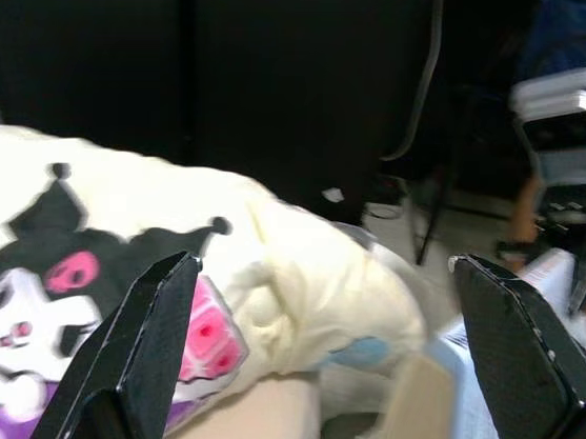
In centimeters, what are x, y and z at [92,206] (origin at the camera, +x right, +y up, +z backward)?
(-17.1, 1.1, -36.5)

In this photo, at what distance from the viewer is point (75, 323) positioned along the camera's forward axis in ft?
0.915

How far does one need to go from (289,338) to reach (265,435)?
0.088 meters

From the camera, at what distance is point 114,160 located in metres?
0.419

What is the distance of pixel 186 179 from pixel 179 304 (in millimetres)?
316

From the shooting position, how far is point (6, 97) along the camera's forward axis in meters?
0.951

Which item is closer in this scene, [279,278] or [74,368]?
[74,368]

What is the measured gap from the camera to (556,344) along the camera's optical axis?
0.240 ft

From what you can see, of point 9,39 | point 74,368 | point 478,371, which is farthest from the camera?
point 9,39

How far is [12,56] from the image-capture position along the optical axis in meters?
0.902

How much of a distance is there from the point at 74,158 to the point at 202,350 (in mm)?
245

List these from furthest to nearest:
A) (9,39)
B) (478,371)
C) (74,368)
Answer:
(9,39) > (478,371) > (74,368)

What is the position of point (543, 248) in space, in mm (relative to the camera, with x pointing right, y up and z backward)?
(190, -22, -322)

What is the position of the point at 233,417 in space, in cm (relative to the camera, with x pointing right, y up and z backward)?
(-5.1, -16.7, -36.6)

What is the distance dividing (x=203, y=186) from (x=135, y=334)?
32.2cm

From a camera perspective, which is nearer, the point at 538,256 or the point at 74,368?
the point at 74,368

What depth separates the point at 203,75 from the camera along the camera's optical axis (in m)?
0.929

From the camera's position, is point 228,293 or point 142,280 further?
point 228,293

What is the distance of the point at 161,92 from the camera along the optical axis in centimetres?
93.6

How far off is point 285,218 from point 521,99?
0.666ft

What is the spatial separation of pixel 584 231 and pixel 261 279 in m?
0.238

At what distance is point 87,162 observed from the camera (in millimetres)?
415

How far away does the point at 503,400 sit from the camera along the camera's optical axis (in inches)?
3.30
